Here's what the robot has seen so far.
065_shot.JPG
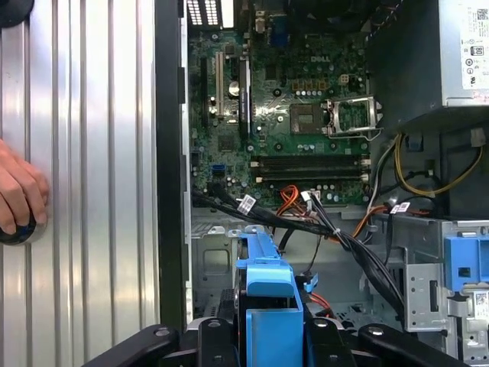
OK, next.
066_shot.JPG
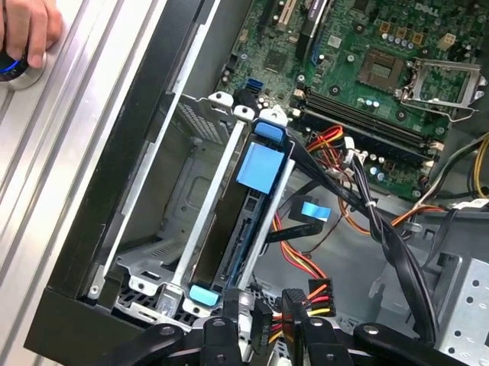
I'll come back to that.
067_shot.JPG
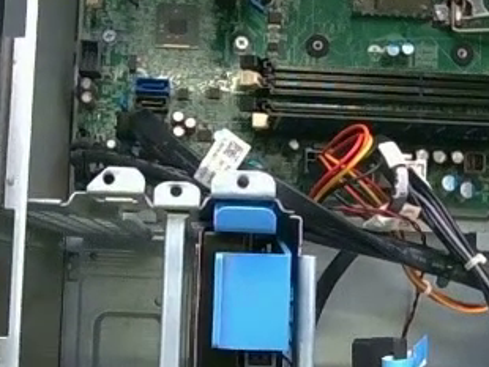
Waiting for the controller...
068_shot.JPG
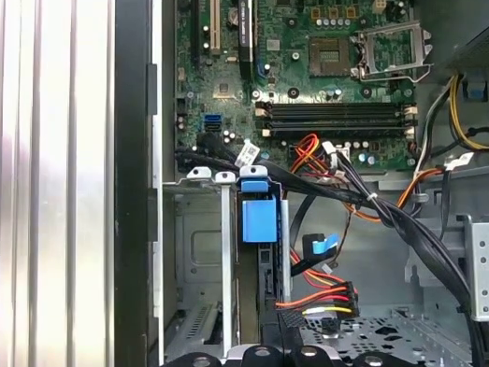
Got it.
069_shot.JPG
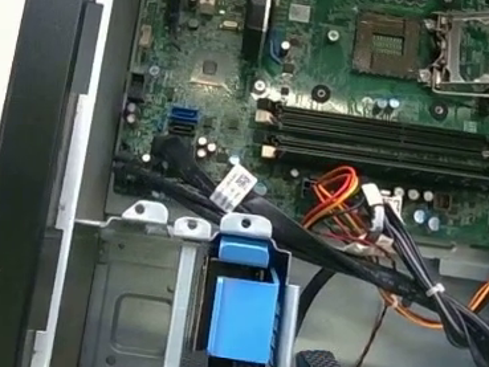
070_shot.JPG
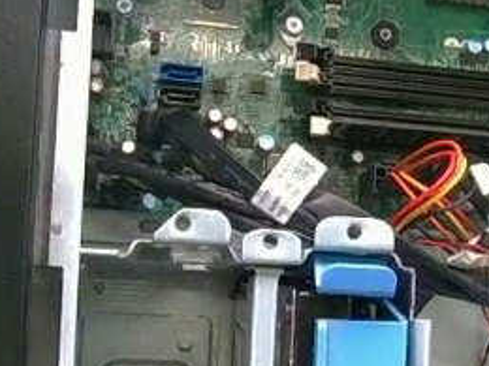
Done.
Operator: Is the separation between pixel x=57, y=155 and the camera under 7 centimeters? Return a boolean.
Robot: False
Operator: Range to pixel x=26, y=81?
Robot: 14.0 centimeters.
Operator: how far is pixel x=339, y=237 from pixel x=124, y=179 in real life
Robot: 13.2 centimeters.
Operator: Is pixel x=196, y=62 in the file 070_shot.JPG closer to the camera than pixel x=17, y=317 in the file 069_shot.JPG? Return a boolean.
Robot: False
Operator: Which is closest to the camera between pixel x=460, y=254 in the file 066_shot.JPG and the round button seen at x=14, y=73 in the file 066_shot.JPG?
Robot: Pixel x=460, y=254 in the file 066_shot.JPG.
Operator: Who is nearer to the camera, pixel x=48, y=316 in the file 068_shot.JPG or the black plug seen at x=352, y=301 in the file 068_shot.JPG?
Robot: The black plug seen at x=352, y=301 in the file 068_shot.JPG.
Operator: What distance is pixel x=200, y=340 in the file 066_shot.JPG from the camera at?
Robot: 10.5 centimeters.
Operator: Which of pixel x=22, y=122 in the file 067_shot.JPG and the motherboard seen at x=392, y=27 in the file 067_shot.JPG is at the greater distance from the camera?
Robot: The motherboard seen at x=392, y=27 in the file 067_shot.JPG.
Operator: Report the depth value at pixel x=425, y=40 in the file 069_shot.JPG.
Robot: 33.7 centimeters.
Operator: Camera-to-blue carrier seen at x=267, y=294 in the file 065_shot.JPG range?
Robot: 11.7 centimeters.
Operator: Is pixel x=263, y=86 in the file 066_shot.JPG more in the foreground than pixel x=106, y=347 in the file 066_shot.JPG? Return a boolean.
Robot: False
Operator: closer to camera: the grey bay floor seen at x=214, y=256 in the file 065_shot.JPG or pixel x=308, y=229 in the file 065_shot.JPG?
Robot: Pixel x=308, y=229 in the file 065_shot.JPG.
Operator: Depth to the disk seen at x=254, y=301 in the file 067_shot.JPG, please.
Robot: 16.7 centimeters.
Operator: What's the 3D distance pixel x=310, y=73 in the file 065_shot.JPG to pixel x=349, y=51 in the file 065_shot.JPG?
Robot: 6.4 centimeters.
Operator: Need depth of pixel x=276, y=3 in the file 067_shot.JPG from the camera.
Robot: 32.7 centimeters.
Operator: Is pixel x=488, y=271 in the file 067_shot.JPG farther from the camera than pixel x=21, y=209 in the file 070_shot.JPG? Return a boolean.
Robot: True
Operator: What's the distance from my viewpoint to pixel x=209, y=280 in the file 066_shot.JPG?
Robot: 18.4 centimeters.
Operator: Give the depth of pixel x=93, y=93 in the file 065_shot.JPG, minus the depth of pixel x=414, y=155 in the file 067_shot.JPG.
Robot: 11.7 centimeters.
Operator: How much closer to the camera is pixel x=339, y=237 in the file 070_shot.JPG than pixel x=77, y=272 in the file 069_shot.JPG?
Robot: 12.0 centimeters.
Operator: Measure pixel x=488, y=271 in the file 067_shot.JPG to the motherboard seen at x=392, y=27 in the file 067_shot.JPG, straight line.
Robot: 14.0 centimeters.
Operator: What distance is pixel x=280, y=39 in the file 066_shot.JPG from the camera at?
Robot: 32.9 centimeters.
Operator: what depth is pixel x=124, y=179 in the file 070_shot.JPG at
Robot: 27.3 centimeters.
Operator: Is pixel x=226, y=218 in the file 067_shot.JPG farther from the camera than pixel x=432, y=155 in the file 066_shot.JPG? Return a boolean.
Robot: False
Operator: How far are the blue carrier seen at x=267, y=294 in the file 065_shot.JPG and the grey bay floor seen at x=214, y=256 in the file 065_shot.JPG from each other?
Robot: 31.4 centimeters.
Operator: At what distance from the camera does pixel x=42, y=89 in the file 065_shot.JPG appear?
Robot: 42.6 centimeters.
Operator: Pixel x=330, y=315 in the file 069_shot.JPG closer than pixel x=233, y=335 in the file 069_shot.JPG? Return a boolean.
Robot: False
